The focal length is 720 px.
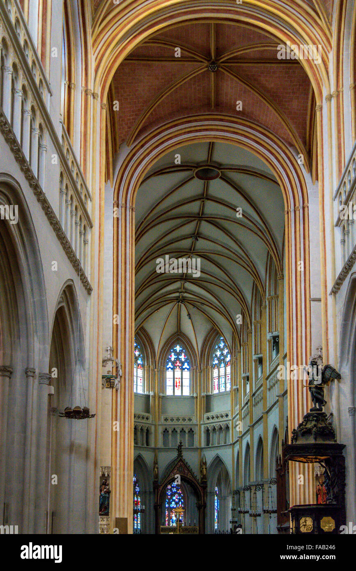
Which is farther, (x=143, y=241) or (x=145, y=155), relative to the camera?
(x=143, y=241)

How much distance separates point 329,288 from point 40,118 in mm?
8007

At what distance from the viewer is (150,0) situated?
18.2 meters

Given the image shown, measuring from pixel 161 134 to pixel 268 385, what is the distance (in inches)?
500

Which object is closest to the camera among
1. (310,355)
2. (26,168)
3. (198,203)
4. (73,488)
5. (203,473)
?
(26,168)

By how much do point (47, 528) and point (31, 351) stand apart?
3.24 metres

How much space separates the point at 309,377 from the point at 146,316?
24.8 metres

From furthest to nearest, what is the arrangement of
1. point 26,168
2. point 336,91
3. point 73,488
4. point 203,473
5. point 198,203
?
point 203,473 > point 198,203 > point 336,91 > point 73,488 > point 26,168

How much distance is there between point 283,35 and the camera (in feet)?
60.4

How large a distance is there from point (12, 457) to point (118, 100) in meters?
14.6

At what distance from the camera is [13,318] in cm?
1093

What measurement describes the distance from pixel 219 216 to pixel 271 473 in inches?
436

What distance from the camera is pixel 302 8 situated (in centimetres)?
1786

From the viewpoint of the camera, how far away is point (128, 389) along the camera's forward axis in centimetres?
2258

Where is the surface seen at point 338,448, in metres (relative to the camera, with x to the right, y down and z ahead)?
(3.38, 3.42, 15.21)

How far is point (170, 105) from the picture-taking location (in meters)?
23.6

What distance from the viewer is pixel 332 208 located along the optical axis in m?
16.6

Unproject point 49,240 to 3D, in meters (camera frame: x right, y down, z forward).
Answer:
(-2.13, -0.75, 12.01)

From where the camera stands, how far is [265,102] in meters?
22.7

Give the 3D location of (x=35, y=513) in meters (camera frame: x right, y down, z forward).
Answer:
(-2.11, 3.37, 10.70)

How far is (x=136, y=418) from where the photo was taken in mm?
41250

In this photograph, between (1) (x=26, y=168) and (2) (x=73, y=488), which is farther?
(2) (x=73, y=488)

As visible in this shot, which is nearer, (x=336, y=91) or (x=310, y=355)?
(x=336, y=91)
